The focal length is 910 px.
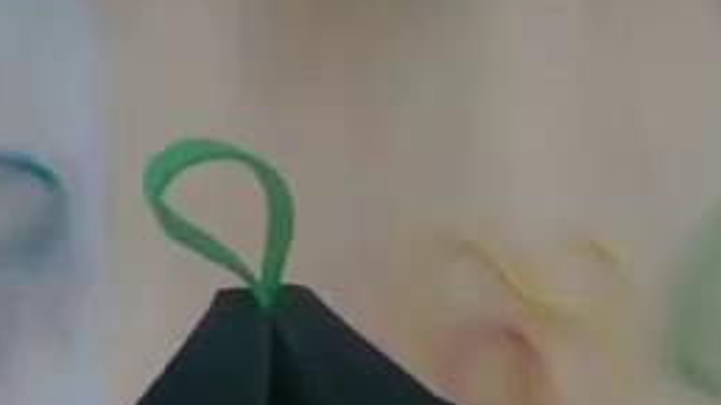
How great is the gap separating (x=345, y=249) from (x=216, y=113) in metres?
0.073

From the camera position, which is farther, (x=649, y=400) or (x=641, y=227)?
(x=641, y=227)

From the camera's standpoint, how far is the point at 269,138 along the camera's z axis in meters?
0.339

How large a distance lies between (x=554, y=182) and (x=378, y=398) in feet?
0.895

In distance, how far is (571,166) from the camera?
13.75 inches

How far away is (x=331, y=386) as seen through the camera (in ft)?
0.268

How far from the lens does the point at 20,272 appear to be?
30.0 centimetres

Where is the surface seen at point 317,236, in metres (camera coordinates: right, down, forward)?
(-0.016, 0.012, 0.322)

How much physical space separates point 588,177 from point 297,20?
0.124 metres

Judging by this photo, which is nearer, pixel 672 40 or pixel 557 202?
pixel 557 202

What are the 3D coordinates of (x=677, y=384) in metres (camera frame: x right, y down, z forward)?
(0.097, 0.058, 0.315)

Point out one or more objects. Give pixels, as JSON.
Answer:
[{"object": "green rubber band", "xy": [222, 222]}]

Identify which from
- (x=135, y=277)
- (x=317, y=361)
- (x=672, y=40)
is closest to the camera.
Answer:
(x=317, y=361)

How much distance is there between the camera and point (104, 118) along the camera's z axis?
334mm

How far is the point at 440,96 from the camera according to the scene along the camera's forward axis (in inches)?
14.05

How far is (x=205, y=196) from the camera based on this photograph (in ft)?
1.062

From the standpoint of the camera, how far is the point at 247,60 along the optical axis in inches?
13.96
